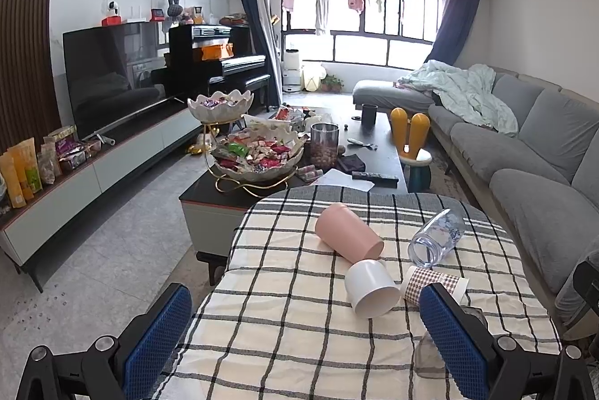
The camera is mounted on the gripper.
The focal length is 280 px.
Q: Determine the physical width of the white cup at [372, 290]. Report lengths in metres.
A: My estimate is 0.063 m.
Q: Okay, the pink cup at [339, 227] versus the checked cloth at [279, 388]: which one's closer to the camera?
A: Looks like the checked cloth.
Q: What is the depth value of the white cup at [372, 290], in metres?
A: Depth: 0.330 m.
Q: How far apart, point to point, are the white cup at [372, 290] and the pink cup at [339, 227], in metres?
A: Approximately 0.139 m.
